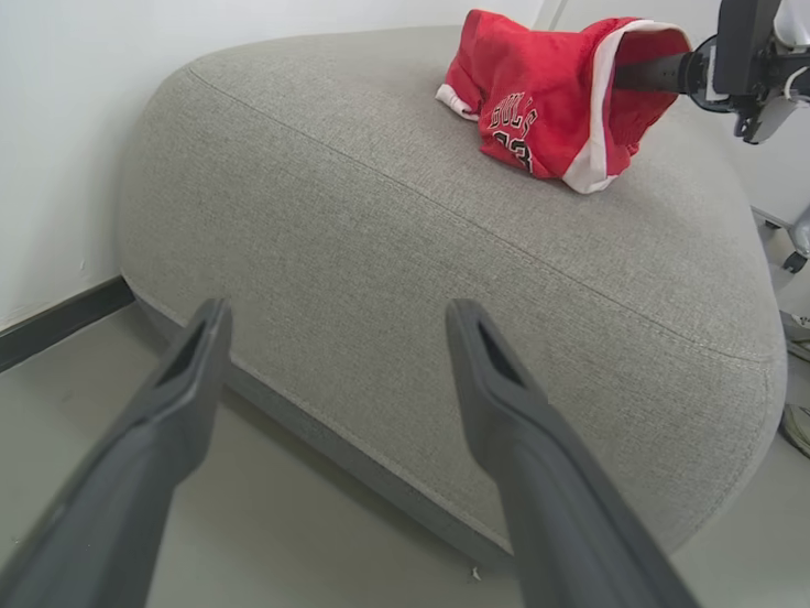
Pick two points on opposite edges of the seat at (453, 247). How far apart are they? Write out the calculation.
Real size ≈ 52.1 cm
Opposite edges: (191, 63), (761, 463)
Size in pixels = √((761 − 191)² + (463 − 63)²) = 696 px
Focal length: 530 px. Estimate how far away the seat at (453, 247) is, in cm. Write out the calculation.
Depth = focal length × real size / size in pixels = 530 × 52.1 / 696 = 39.7 cm
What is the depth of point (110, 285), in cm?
60.9
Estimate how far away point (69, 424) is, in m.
0.52
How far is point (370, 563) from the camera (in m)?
0.51
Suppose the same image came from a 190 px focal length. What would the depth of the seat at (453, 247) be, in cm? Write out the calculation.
Depth = focal length × real size / size in pixels = 190 × 52.1 / 696 = 14.2 cm
